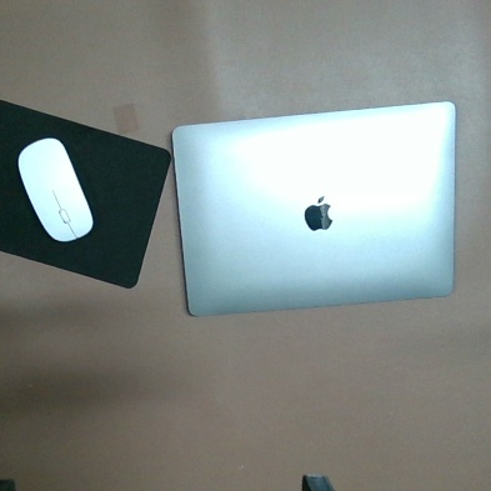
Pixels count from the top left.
Q: Between the silver-grey laptop and the white mouse, which is tinier in actual size? Return JSON.
A: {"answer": "white mouse"}
Q: Is the silver-grey laptop on the right-hand or left-hand side of the white mouse in this picture? Return JSON.
A: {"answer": "right"}
